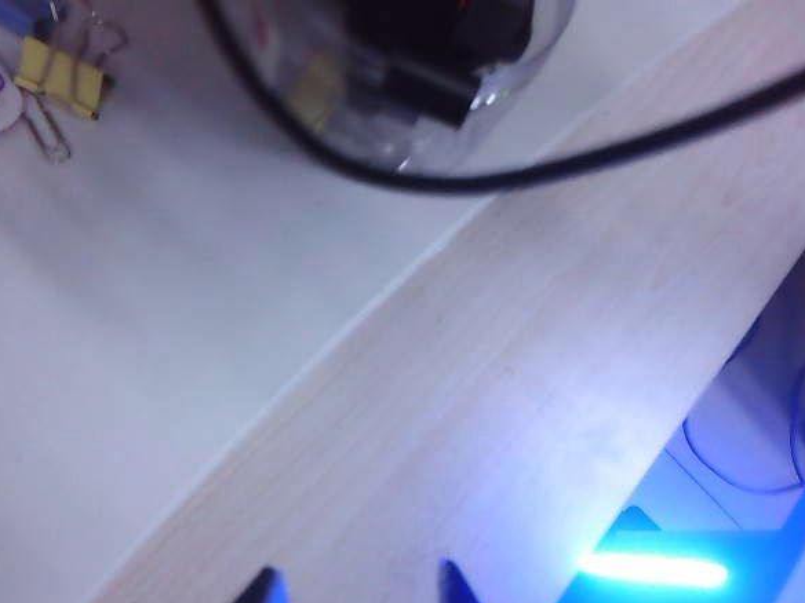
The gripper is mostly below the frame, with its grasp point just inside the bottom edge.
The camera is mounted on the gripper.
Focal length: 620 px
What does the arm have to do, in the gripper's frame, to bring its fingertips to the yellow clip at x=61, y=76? Go 11.0 cm left, 5.3 cm up and 15.2 cm forward.
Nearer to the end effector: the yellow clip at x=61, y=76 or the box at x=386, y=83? The answer is the box.
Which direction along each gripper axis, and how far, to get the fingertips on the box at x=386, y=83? The hand-frame displacement from the fingertips to the box at x=386, y=83 is 0.2 cm right, 6.4 cm up and 5.5 cm forward.
